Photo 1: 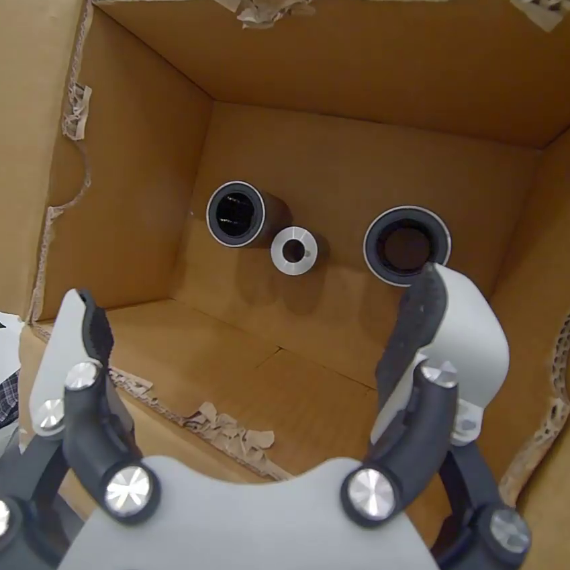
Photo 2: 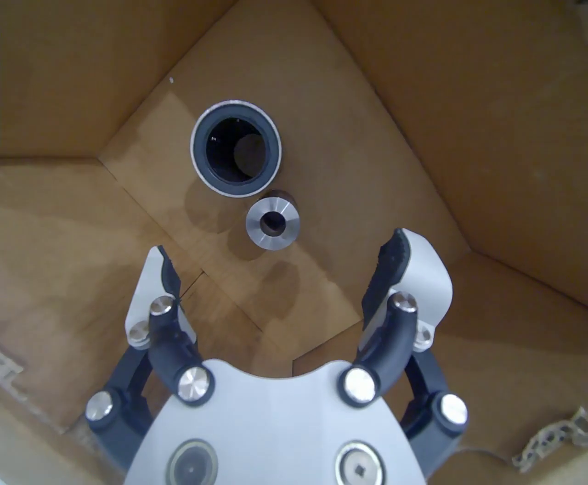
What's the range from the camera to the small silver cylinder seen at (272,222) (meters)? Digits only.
0.157
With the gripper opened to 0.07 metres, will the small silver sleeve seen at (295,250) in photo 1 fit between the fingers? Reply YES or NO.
YES
